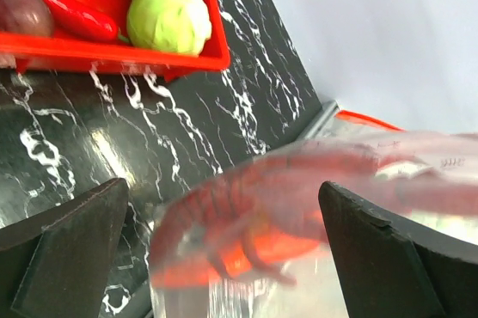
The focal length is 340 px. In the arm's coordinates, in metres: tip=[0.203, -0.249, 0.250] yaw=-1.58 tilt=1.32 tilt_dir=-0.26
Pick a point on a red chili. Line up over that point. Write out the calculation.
Red chili: at (83, 21)
Spot straight below the gripper: (41, 225)
Error right in the image: about -0.011 m (measured parallel to the ground, though from here the point appears right of the landing spot)
Error up in the image: about 0.205 m
Image right, in the arm's axes = (cos(yaw), sin(yaw)) = (cos(-1.58), sin(-1.58)) = (-0.009, -1.000)
Image up, in the arm's axes = (-sin(yaw), cos(yaw)) = (1.000, -0.009)
Move = error right * image right + error up * image up = -0.011 * (-0.009, -1.000) + 0.205 * (1.000, -0.009) = (0.205, 0.009) m
Goal = tip + move = (0.203, -0.249) + (0.205, 0.009) = (0.408, -0.240) m
Length of the move = sqrt(0.205^2 + 0.009^2) = 0.205 m
Lined up before moving (within 0.02 m)? 0.205 >= 0.02, so no
